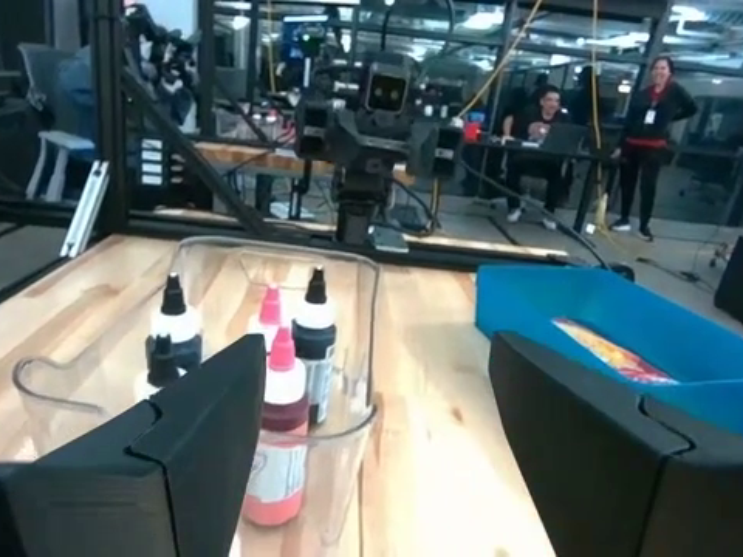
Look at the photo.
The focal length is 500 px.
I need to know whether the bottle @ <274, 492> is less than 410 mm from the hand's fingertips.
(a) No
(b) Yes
b

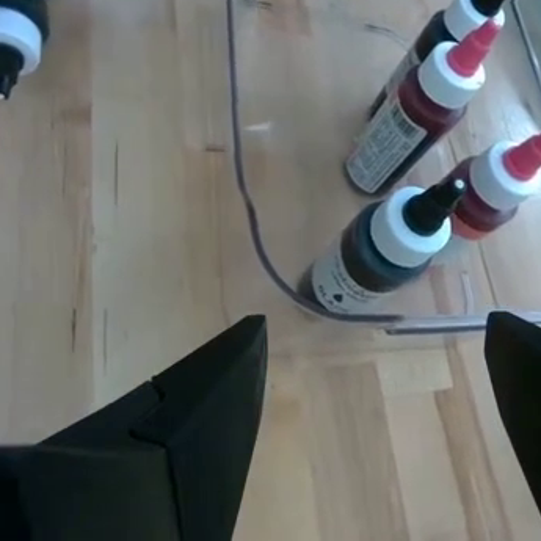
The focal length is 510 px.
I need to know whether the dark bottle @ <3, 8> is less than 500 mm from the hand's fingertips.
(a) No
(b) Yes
b

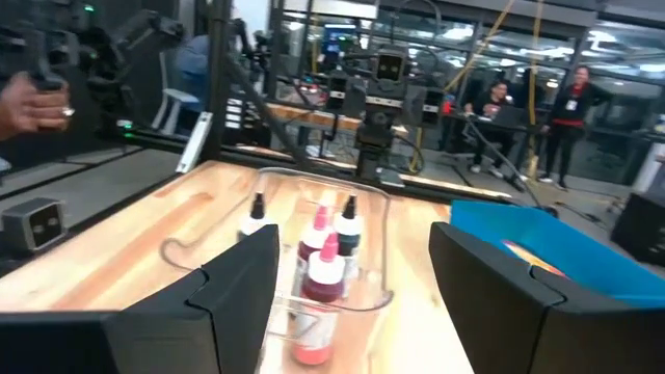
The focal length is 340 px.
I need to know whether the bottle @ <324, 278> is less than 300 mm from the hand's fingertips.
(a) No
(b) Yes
b

